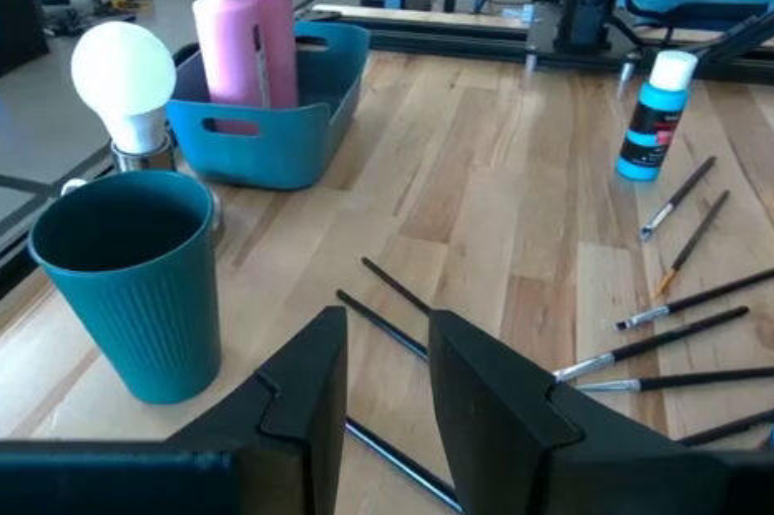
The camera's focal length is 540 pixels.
Robot gripper question: is the pink paint bottle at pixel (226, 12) within 0.6 m of the fingertips in a straight line? (Y/N)
Answer:
Y
Gripper stays still; the dark teal cup moves. Left or right in the image to align?
Answer:
right
Is the gripper positioned right of where the white light bulb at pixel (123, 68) is? (Y/N)
Answer:
Y
I need the image direction: is the pink paint bottle up or down from the dark teal cup in this shot?
Answer:
up
